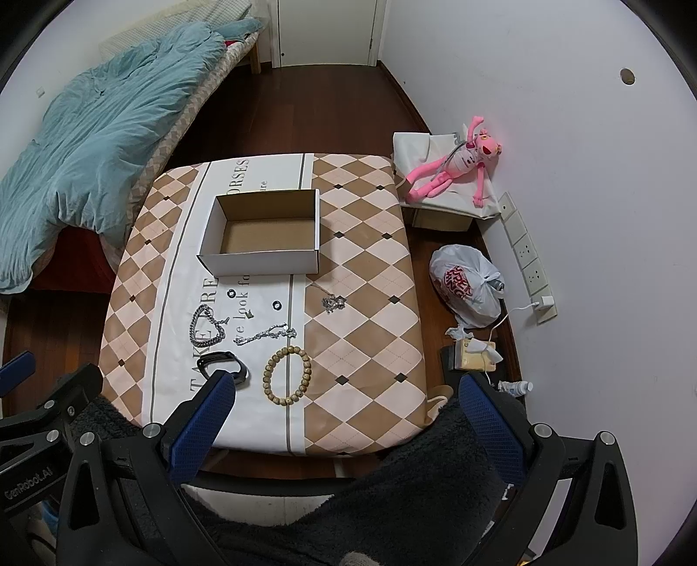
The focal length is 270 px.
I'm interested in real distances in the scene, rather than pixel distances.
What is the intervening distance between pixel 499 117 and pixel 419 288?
701 mm

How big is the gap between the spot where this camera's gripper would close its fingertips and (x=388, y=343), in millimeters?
267

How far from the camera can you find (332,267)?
430 millimetres

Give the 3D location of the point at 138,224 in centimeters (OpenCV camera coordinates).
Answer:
(-45.5, -15.7, 44.1)

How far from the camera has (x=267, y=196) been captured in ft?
1.335

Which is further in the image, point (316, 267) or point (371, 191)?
point (371, 191)

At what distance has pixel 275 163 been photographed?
20.52 inches

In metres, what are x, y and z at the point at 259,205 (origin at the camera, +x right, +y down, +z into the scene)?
(-0.149, -0.155, 0.424)

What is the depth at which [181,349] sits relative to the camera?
35.7 centimetres

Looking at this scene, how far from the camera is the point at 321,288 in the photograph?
0.414m

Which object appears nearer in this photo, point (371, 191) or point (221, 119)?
point (371, 191)

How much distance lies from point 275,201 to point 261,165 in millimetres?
173

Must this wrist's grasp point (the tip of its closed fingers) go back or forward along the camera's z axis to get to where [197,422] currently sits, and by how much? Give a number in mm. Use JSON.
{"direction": "back", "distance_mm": 55}

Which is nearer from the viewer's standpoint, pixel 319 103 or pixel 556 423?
pixel 556 423

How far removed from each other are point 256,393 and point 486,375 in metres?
0.716

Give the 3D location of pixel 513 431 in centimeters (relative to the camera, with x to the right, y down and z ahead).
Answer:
(5.3, 4.3, 6.5)

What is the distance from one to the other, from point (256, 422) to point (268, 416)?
0.069 feet

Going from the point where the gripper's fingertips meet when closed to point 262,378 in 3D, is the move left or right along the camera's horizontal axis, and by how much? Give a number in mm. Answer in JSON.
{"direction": "left", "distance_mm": 121}

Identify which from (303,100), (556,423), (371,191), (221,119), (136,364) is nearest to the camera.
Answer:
(136,364)

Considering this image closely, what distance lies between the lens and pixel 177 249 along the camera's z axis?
16.65 inches

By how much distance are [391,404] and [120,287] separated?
1.734 feet

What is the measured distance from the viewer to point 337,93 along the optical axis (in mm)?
1473

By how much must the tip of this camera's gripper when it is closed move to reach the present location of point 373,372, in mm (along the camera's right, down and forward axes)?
(36, 72, 240)

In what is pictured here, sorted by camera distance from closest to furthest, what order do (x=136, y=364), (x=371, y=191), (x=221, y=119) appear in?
(x=136, y=364) → (x=371, y=191) → (x=221, y=119)

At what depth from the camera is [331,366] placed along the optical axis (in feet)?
1.211

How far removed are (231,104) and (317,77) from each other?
72.7cm

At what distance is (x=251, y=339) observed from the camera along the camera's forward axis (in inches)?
14.71
